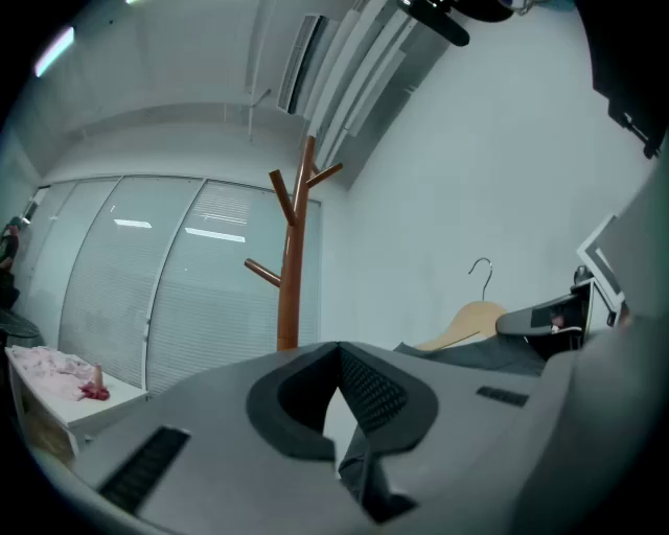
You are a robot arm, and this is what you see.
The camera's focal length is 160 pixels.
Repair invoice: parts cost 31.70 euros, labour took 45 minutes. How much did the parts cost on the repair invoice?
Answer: 31.70 euros
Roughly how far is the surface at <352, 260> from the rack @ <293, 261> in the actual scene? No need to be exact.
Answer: About 1.0 m, straight-line.
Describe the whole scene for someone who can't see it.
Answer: This is an indoor room with pale walls and large glass panels with blinds, seen past a grey gripper in the foreground. A brown wooden stand with pegs rises in the middle, and a wooden hanger with dark cloth is to its right. On the left, a white table holds some pale pink fabric and a few small items.
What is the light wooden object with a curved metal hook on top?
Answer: A clothes hanger
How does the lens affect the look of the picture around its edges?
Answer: The wide-angle lens bends straight lines and leaves dark, rounded corners.
